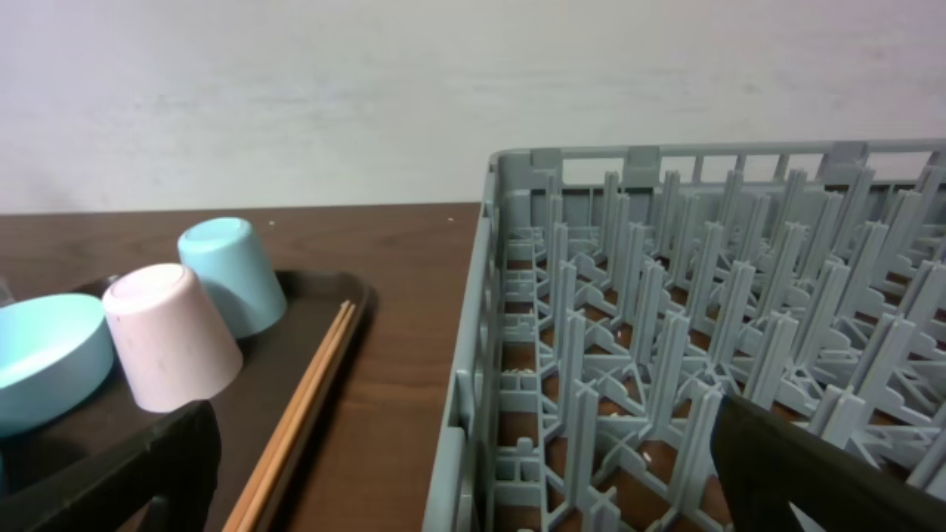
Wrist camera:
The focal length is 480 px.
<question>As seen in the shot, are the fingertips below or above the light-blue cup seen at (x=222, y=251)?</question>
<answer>The fingertips appear below the light-blue cup seen at (x=222, y=251) in the shot.</answer>
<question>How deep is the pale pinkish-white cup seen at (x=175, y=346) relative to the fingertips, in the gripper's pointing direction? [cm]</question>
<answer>19.0cm along the approach axis.</answer>
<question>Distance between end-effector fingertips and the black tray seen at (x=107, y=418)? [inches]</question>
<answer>Approximately 13.6in.</answer>
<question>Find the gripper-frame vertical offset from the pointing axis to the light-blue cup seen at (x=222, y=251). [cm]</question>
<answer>You'd move 7.3cm down.</answer>
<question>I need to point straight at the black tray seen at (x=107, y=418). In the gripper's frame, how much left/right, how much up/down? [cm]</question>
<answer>Shift 24.9cm to the left and 16.1cm down.</answer>
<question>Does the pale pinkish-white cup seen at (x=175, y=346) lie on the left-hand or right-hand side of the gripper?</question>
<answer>That's left.</answer>
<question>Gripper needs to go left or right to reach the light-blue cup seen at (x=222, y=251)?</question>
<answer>Going by the photo, left.</answer>
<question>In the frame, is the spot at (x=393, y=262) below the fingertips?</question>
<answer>No.</answer>
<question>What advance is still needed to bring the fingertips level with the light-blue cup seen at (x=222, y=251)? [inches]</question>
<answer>That'd be 10.4in.</answer>
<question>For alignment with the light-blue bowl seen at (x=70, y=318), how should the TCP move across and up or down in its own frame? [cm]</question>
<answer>Go 32.2cm to the left and 12.7cm down.</answer>
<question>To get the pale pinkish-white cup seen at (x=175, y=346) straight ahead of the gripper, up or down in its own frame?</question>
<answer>It's down in the gripper's frame.</answer>
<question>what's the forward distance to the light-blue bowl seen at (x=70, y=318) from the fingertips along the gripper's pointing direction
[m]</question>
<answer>The light-blue bowl seen at (x=70, y=318): 0.255m.</answer>
